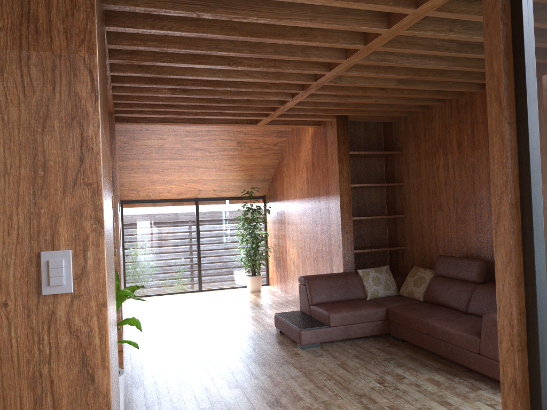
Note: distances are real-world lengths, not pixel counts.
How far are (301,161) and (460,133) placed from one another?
7.73ft

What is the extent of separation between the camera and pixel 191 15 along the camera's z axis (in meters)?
2.45

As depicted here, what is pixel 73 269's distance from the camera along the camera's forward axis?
4.60 ft

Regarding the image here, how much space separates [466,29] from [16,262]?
2787 millimetres

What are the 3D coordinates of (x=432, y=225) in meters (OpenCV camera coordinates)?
(1.64, 0.19, 5.13)

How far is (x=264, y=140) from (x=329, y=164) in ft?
5.34

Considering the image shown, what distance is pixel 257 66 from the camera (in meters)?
3.39

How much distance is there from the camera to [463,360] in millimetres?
3552

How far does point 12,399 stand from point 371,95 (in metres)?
3.77

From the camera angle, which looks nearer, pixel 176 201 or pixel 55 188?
pixel 55 188

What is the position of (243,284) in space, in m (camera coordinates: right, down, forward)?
(-0.65, 1.31, 8.09)

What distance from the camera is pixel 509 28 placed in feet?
6.47

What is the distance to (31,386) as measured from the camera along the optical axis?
53.6 inches

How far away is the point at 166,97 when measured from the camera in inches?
169

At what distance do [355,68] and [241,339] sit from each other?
9.22 ft

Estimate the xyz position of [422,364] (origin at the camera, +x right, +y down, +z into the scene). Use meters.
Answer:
(1.12, 1.24, 3.76)

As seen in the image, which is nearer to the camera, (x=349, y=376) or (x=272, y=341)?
(x=349, y=376)

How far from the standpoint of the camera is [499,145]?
1988 mm

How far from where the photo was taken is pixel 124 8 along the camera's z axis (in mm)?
2332

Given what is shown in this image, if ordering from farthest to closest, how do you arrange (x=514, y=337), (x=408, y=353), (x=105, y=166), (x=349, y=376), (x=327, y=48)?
(x=408, y=353) > (x=349, y=376) > (x=327, y=48) > (x=514, y=337) > (x=105, y=166)

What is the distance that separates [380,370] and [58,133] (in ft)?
9.99

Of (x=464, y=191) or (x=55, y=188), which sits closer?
(x=55, y=188)

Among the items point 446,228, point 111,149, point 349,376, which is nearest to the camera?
point 349,376
